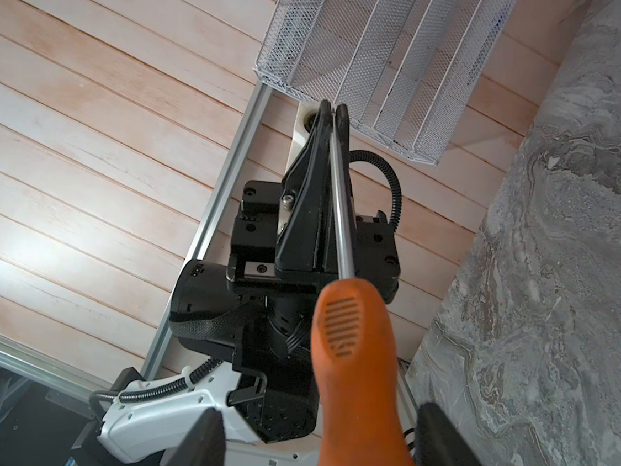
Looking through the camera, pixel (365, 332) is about 3.3 inches away.
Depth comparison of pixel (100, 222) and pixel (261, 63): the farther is pixel (100, 222).
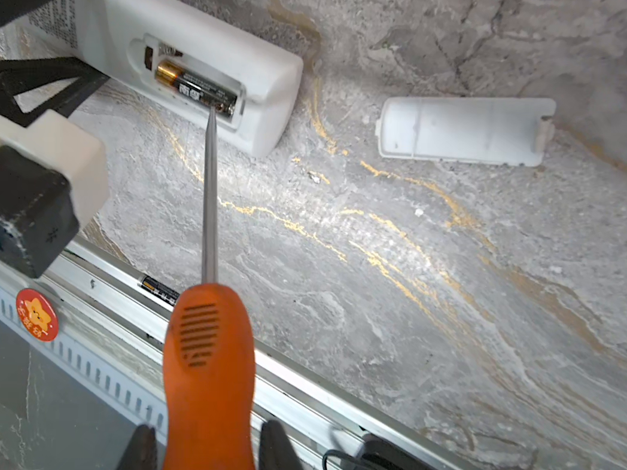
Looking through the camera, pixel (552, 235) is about 7.8 inches away.
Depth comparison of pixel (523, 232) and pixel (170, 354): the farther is pixel (523, 232).
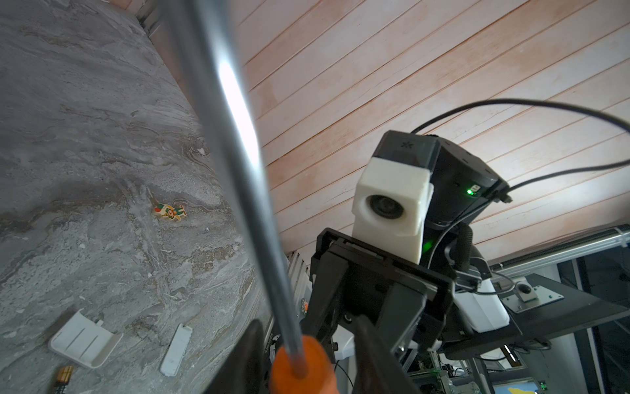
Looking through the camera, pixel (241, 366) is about 2.7 inches away.
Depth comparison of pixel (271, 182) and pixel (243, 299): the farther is pixel (271, 182).
